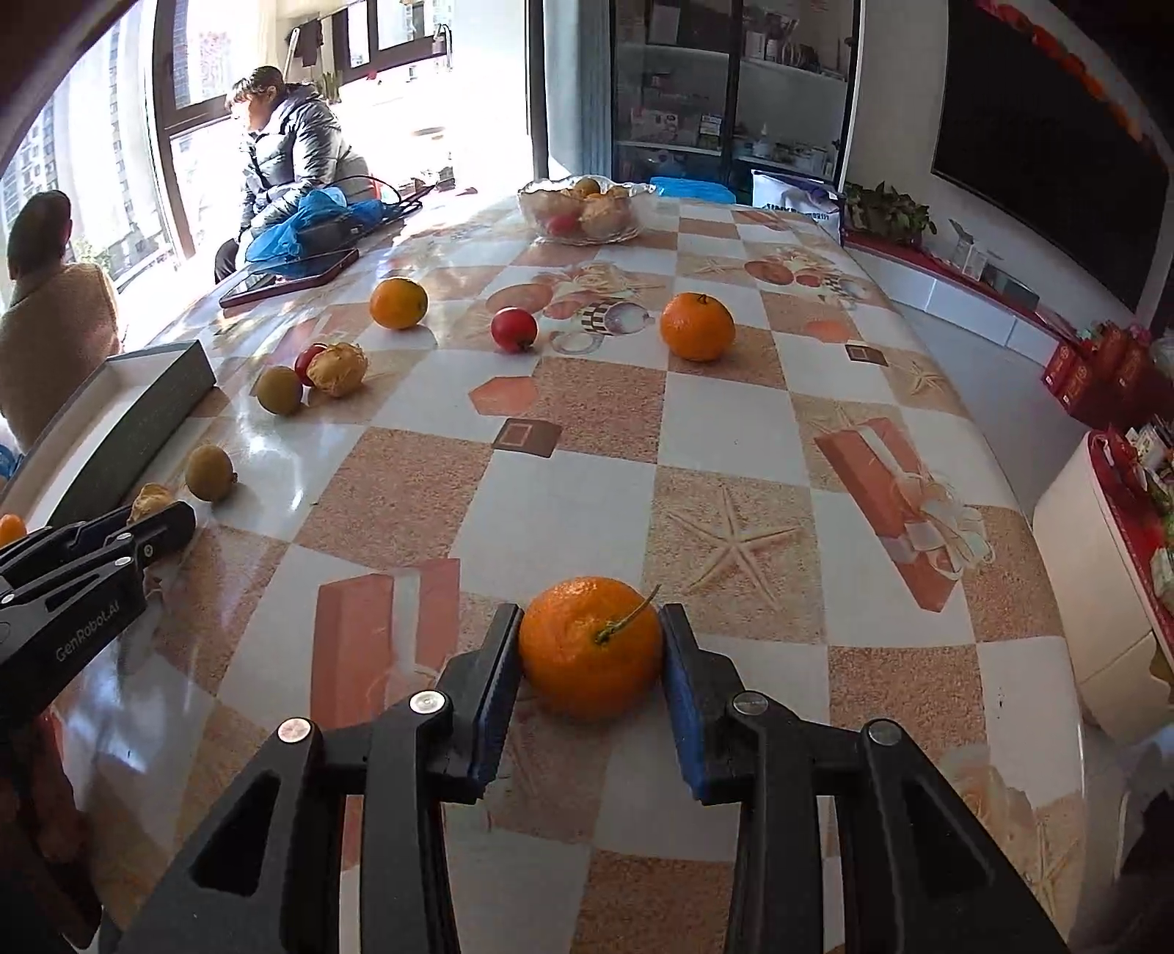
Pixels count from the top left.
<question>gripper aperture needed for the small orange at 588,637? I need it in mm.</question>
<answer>34</answer>
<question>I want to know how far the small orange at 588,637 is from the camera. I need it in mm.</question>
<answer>98</answer>
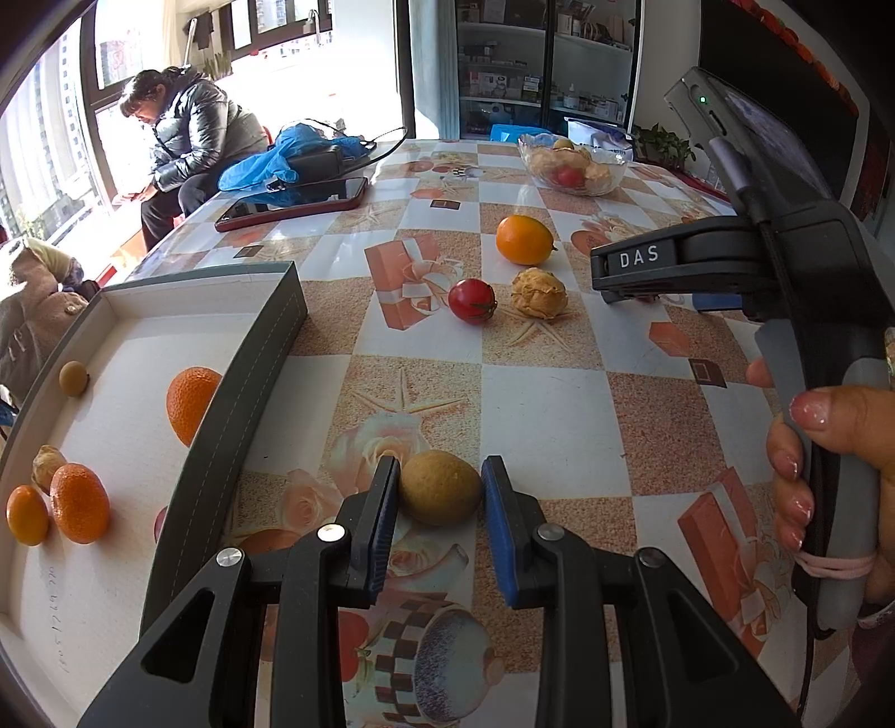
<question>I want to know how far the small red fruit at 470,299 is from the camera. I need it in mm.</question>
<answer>166</answer>
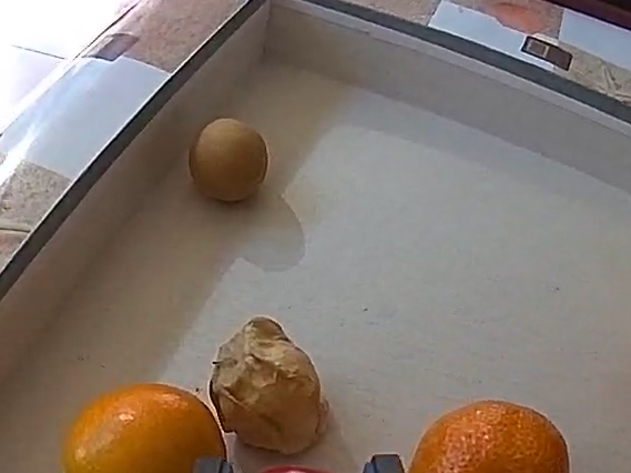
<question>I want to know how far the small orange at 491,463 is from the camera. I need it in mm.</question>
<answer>137</answer>
